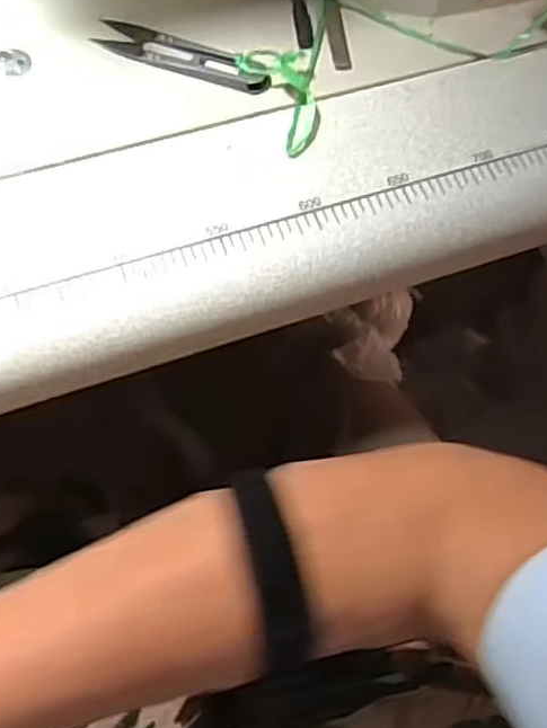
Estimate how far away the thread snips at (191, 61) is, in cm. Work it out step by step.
Edge pixels: (93, 38), (266, 91)
Real span ≈ 10.0 cm
Span in pixels = sqrt((266 - 93)^2 + (91 - 38)^2) = 181 px
Focal length ≈ 730 px
Distance = focal length * real span / span in pixels = 730 * 10.0 / 181 = 40.3 cm
